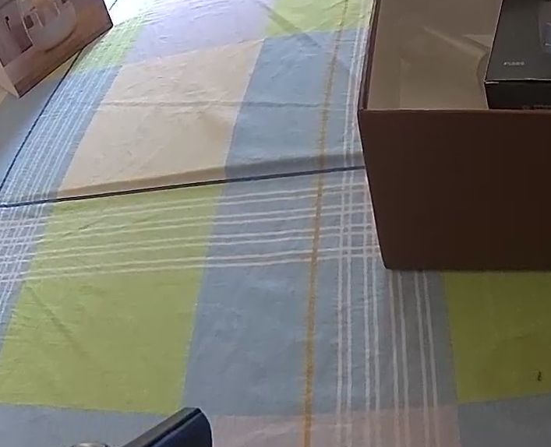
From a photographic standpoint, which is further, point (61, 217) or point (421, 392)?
point (61, 217)

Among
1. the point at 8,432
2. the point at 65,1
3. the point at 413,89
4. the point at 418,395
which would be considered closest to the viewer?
the point at 418,395

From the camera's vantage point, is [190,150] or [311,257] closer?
[311,257]

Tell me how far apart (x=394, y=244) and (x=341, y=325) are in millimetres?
52

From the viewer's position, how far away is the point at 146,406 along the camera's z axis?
1.008 ft

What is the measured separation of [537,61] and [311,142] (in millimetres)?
167

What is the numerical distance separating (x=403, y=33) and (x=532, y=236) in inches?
9.88

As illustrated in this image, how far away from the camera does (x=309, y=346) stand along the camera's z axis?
307 mm

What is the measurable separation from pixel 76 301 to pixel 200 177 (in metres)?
0.124

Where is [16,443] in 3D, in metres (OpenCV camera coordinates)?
(-0.163, 0.126, 0.311)

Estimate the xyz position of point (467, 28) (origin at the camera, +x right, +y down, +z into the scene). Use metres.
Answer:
(0.153, -0.166, 0.449)

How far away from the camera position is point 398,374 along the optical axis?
0.929 feet

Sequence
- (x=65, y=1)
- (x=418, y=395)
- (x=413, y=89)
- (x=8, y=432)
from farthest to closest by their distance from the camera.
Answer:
(x=65, y=1), (x=413, y=89), (x=8, y=432), (x=418, y=395)

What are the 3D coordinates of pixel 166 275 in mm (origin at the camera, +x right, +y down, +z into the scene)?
(-70, 32, 367)

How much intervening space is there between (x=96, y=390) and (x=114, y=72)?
0.336 metres

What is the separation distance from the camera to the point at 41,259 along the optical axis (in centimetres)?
40.8

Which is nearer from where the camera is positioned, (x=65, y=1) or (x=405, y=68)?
(x=405, y=68)

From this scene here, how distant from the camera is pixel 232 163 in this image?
1.372 feet

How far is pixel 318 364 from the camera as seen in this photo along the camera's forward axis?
299 mm

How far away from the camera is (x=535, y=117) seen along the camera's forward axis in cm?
22.0

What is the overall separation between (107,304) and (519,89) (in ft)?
0.931

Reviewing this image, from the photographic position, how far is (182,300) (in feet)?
1.150

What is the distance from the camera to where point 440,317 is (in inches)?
11.74
